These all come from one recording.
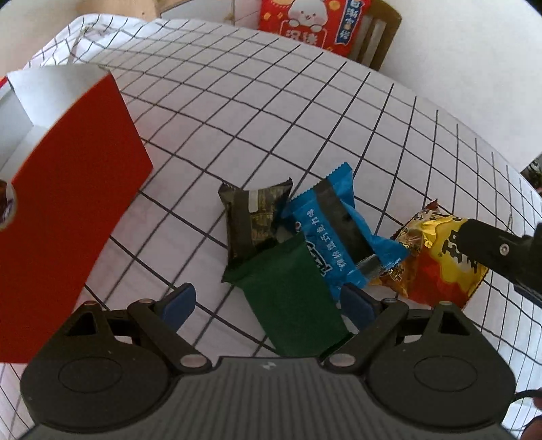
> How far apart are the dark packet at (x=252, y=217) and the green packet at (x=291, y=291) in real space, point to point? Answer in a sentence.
The actual distance between the dark packet at (x=252, y=217) and the green packet at (x=291, y=291) is close to 53 mm.
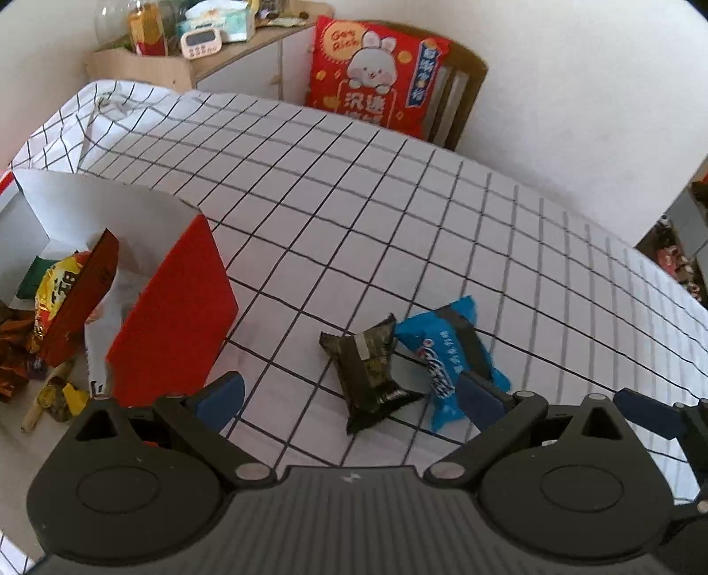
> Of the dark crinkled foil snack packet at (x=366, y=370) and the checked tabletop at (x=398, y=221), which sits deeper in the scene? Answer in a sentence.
Of the dark crinkled foil snack packet at (x=366, y=370) and the checked tabletop at (x=398, y=221), the more distant from the viewpoint is the checked tabletop.
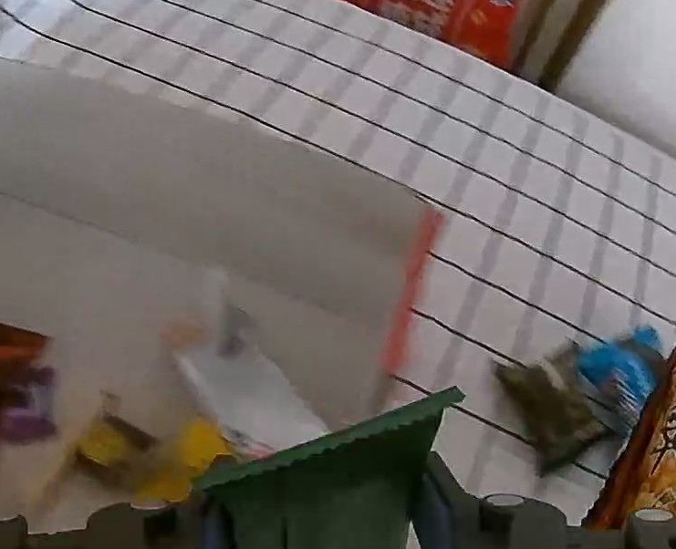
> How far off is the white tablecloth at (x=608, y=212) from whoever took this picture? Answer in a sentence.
The distance from the camera to the white tablecloth at (x=608, y=212) is 505 mm.
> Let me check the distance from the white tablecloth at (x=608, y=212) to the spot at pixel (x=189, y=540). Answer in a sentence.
In the real scene, the white tablecloth at (x=608, y=212) and the spot at pixel (x=189, y=540) are separated by 481 mm, point to point.
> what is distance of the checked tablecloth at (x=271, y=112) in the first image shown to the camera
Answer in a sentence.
By my estimate, the checked tablecloth at (x=271, y=112) in the first image shown is 247 mm from the camera.
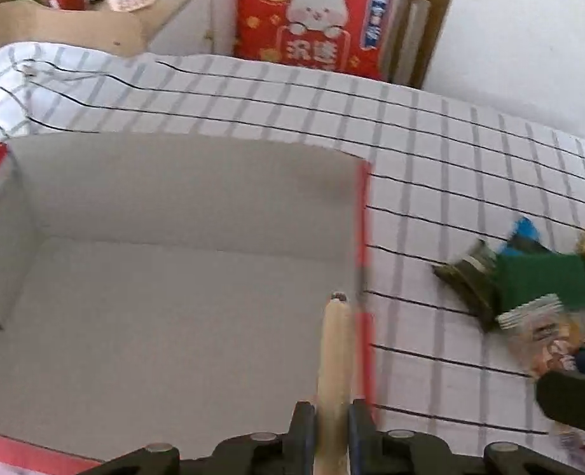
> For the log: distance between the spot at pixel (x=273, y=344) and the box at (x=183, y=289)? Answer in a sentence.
The distance from the spot at pixel (x=273, y=344) to the box at (x=183, y=289) is 84 mm.
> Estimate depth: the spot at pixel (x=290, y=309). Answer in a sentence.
The depth of the spot at pixel (x=290, y=309) is 354 mm.
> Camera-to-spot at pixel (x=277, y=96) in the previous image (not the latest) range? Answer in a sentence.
The distance between the lens and the spot at pixel (x=277, y=96) in the previous image (not the latest) is 500 mm.
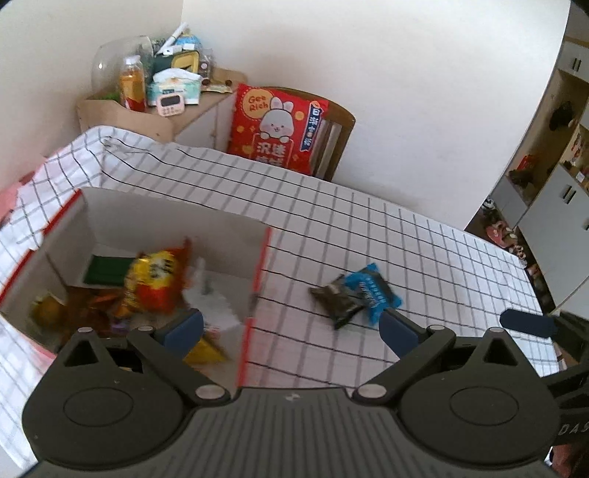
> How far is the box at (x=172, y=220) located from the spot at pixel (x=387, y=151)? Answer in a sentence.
A string stretched from the box at (x=172, y=220) to the spot at pixel (x=387, y=151) would measure 1054 mm.
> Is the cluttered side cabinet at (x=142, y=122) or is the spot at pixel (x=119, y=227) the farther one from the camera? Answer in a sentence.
Comparing how far the cluttered side cabinet at (x=142, y=122) and the spot at pixel (x=119, y=227) are from the camera, the farther is the cluttered side cabinet at (x=142, y=122).
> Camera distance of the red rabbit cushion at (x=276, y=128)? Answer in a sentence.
Looking through the camera, the red rabbit cushion at (x=276, y=128) is about 974 mm away.
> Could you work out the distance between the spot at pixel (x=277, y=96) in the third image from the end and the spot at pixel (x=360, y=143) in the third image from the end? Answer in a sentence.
The distance of the spot at pixel (x=277, y=96) in the third image from the end from the spot at pixel (x=360, y=143) in the third image from the end is about 74 mm.
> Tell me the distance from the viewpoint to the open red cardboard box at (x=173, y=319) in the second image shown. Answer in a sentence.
The distance from the camera to the open red cardboard box at (x=173, y=319) in the second image shown is 158 mm.
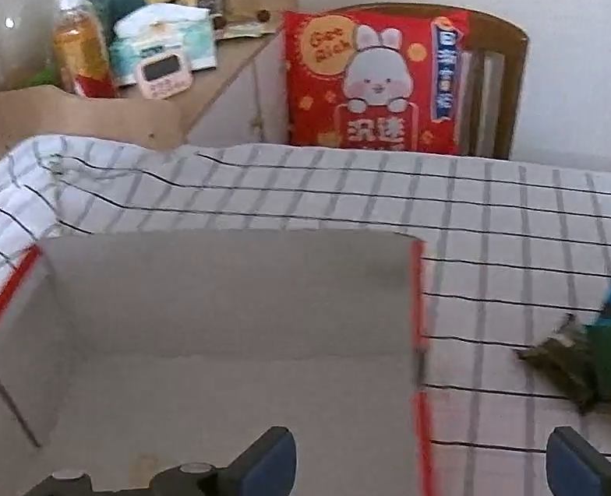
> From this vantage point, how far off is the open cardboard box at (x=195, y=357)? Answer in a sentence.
Measured from the camera, the open cardboard box at (x=195, y=357) is 433 mm away.
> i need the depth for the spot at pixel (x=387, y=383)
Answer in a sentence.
The camera sees the spot at pixel (x=387, y=383) at a depth of 395 mm.
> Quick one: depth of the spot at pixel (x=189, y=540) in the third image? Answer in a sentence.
The spot at pixel (x=189, y=540) in the third image sits 94 mm from the camera.
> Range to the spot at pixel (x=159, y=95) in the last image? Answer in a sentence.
Measured from the camera, the spot at pixel (x=159, y=95) in the last image is 783 mm away.
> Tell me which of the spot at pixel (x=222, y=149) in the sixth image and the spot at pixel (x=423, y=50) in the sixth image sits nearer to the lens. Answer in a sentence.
For the spot at pixel (x=222, y=149) in the sixth image versus the spot at pixel (x=423, y=50) in the sixth image, closer to the camera is the spot at pixel (x=222, y=149) in the sixth image.
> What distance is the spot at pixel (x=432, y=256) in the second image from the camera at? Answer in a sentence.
Measured from the camera, the spot at pixel (x=432, y=256) in the second image is 294 mm away.
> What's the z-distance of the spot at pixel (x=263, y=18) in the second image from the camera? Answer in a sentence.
In camera coordinates, the spot at pixel (x=263, y=18) in the second image has a depth of 631 mm.
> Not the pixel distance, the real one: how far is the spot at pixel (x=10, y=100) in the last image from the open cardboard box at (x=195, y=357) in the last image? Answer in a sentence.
The distance from the spot at pixel (x=10, y=100) in the last image to the open cardboard box at (x=195, y=357) in the last image is 524 mm.
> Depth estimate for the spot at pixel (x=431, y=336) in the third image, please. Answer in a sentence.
Measured from the camera, the spot at pixel (x=431, y=336) in the third image is 405 mm away.
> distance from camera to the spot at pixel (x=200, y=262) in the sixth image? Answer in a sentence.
From where the picture was taken, the spot at pixel (x=200, y=262) in the sixth image is about 393 mm away.
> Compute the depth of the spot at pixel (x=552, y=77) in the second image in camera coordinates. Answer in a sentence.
The spot at pixel (x=552, y=77) in the second image lies at roughly 643 mm from the camera.
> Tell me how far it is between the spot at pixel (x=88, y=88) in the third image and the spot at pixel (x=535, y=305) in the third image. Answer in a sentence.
Going straight from the spot at pixel (x=88, y=88) in the third image to the spot at pixel (x=535, y=305) in the third image covers 303 mm.
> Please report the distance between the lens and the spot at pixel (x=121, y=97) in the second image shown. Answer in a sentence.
The spot at pixel (x=121, y=97) in the second image shown lies at roughly 393 mm from the camera.
